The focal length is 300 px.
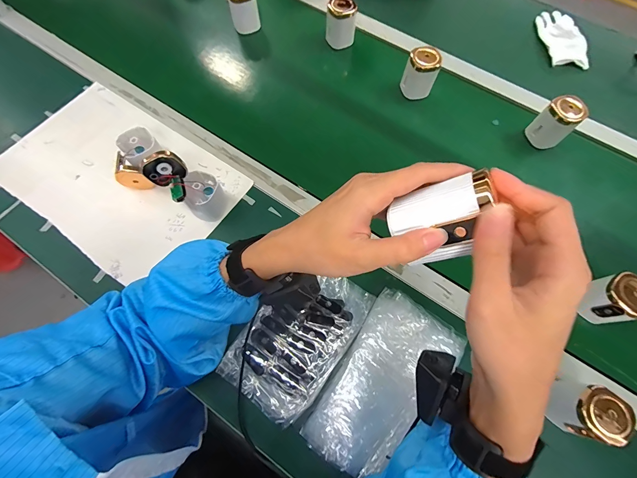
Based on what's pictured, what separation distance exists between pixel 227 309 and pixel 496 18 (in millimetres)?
864

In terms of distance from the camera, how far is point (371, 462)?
362 millimetres

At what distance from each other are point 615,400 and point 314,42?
78.3 cm

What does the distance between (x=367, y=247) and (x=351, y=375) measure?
0.241 metres

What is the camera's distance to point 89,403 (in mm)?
260

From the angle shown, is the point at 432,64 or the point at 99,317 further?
the point at 432,64

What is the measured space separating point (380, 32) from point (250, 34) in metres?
0.283

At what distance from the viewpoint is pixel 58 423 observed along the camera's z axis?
0.233 meters

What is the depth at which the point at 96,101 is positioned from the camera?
582mm

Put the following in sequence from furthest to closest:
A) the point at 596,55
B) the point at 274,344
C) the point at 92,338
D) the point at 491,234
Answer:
the point at 596,55
the point at 274,344
the point at 92,338
the point at 491,234

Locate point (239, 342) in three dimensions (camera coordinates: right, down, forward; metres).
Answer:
(-0.112, 0.147, 0.425)

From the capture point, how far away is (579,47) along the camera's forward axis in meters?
0.642

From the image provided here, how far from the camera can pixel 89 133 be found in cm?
55.8

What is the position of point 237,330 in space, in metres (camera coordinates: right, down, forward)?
(-0.116, 0.131, 0.431)

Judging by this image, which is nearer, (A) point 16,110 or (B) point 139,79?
(A) point 16,110

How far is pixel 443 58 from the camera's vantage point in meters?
0.570

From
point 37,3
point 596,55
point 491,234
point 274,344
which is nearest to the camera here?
point 491,234

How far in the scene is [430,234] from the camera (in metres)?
0.210

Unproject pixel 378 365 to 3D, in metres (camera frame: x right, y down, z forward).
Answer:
(0.078, 0.167, 0.395)

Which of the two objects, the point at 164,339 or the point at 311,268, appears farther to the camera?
the point at 164,339

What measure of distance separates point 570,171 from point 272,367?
63.6cm

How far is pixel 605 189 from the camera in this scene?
54.9 cm

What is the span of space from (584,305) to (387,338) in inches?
11.64
